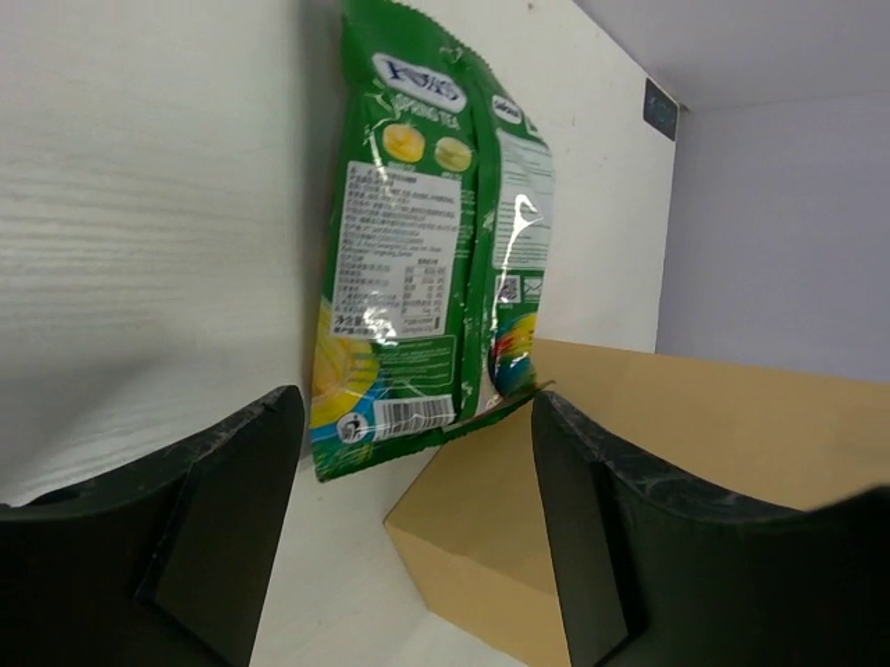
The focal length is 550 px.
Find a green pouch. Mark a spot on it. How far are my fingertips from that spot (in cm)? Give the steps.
Where the fingertips would meet: at (414, 400), depth ~ 14.9 cm
Green pouch: at (442, 200), depth ~ 20.2 cm
Ahead = object depth - fingertip depth = 20.2 - 14.9 = 5.3 cm
Right of the fingertips ~ 0.8 cm
Down from the fingertips ~ -6.8 cm
Distance = sqrt(ahead**2 + right**2 + down**2) = sqrt(5.3**2 + 0.8**2 + (-6.8)**2) = 8.7 cm
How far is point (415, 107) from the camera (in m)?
0.185
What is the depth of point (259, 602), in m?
0.116
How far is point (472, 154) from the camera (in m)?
0.207
